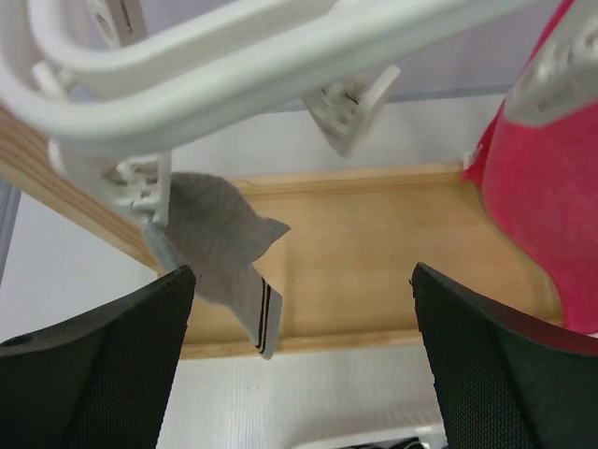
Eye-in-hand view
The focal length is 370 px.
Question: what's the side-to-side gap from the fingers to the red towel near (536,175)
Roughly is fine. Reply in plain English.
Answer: Measured left/right from the fingertips, the red towel sits 25cm to the right.

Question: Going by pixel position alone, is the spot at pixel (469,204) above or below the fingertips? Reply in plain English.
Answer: In the image, the spot at pixel (469,204) is above the fingertips.

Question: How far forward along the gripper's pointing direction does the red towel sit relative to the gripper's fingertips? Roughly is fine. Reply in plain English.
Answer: Only counting the approach direction, the red towel is forward of the fingertip plane by 21cm.

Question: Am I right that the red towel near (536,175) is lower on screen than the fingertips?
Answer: No.

